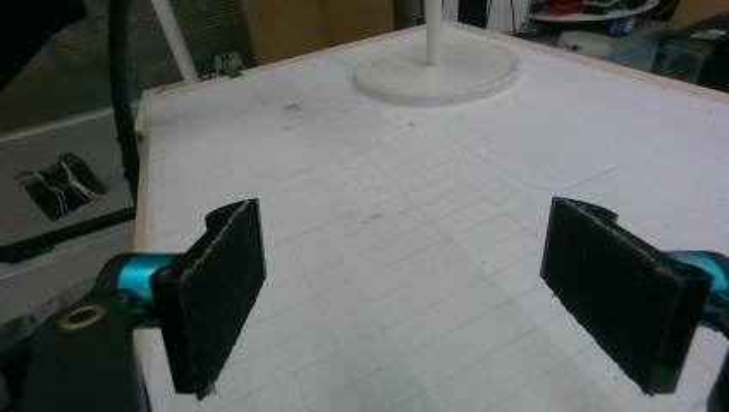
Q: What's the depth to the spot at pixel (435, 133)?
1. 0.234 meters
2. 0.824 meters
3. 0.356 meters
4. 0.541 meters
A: 3.
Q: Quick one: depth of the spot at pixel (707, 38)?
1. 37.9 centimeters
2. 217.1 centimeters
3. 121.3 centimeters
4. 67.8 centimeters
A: 3.
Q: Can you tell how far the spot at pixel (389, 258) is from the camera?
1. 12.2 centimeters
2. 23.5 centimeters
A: 2.
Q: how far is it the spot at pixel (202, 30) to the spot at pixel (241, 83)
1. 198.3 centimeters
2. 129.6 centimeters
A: 1.
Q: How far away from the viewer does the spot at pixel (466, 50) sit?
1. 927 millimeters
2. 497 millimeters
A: 2.
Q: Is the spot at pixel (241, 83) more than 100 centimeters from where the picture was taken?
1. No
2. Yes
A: 1.
